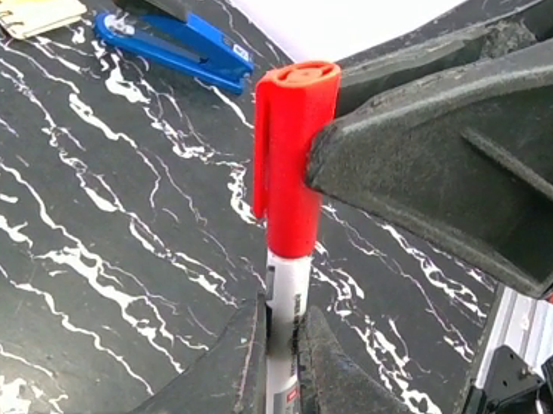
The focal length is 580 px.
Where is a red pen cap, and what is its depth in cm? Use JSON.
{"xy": [294, 96], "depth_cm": 10.2}
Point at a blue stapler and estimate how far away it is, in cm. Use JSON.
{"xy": [154, 27], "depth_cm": 53.0}
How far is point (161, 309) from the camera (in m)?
0.412
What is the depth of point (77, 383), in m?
0.353
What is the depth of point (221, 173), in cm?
51.8
